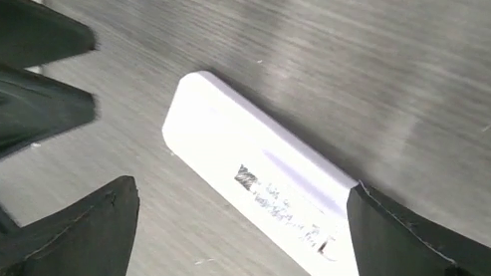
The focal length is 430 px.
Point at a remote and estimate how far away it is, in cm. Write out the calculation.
Pixel: (263, 179)
Edge pixels: (242, 213), (304, 143)
Size in the image = sqrt((304 - 242)^2 + (213 - 143)^2) = 94 px
Actual size ≈ 4.8 cm
Distance from the camera = focal length * actual size / size in the image = 430 * 4.8 / 94 = 22.0 cm
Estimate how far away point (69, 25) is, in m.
0.238
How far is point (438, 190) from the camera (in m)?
0.179
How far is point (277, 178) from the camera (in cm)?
20.0
